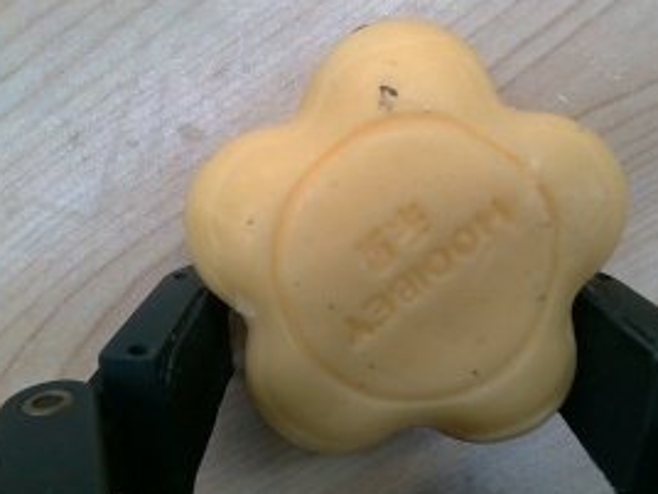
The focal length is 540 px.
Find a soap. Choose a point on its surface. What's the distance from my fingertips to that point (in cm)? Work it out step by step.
Where the fingertips would meet: at (376, 299), depth ~ 11.2 cm
Soap: at (406, 219), depth ~ 6.0 cm
Ahead = object depth - fingertip depth = 6.0 - 11.2 = -5.2 cm
Right of the fingertips ~ -0.1 cm
Down from the fingertips ~ -1.0 cm
Straight-line distance = sqrt(ahead**2 + right**2 + down**2) = sqrt((-5.2)**2 + (-0.1)**2 + (-1.0)**2) = 5.3 cm
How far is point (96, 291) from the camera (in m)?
0.11
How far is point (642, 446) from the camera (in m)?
0.07
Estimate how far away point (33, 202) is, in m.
0.10
